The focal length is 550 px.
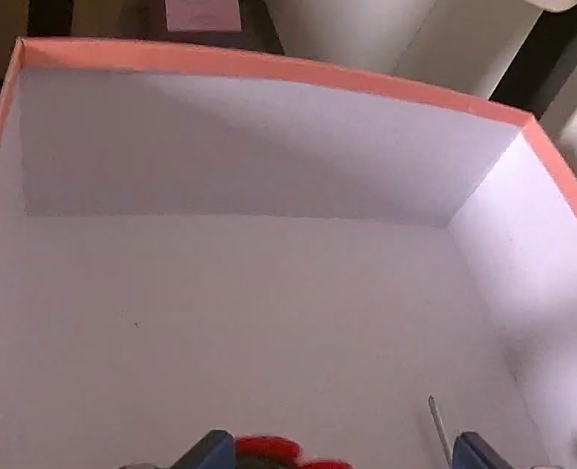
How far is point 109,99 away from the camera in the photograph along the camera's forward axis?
0.248 meters

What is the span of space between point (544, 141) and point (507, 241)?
0.241 feet

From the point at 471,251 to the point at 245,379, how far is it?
198 millimetres

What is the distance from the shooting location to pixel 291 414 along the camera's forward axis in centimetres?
27.3

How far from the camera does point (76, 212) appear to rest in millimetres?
300

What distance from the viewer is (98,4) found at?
809 millimetres

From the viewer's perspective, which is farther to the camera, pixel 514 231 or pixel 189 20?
pixel 189 20

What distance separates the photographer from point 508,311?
0.350 metres

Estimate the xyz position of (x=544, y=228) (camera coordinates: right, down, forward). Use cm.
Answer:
(15.7, -0.7, 31.9)

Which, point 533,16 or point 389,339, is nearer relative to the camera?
point 389,339

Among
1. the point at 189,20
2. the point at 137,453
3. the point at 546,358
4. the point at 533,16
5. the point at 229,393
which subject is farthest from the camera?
the point at 189,20

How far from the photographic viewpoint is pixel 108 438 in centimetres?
23.6

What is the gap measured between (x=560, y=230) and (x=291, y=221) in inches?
6.61

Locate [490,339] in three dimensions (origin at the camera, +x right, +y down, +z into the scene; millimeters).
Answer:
(135, 68, 350)

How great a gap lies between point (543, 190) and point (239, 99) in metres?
0.192

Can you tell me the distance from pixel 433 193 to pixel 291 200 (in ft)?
0.324

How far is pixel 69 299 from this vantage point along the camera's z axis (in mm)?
274

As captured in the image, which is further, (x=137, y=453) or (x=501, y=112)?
(x=501, y=112)

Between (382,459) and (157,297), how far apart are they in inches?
5.82

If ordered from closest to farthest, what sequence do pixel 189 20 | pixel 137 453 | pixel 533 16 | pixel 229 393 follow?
pixel 137 453 < pixel 229 393 < pixel 533 16 < pixel 189 20

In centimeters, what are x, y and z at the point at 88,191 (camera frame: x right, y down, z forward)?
(-10.9, -2.6, 29.0)

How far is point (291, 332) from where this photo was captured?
30.7 centimetres

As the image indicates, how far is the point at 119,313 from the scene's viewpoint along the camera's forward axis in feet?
0.920
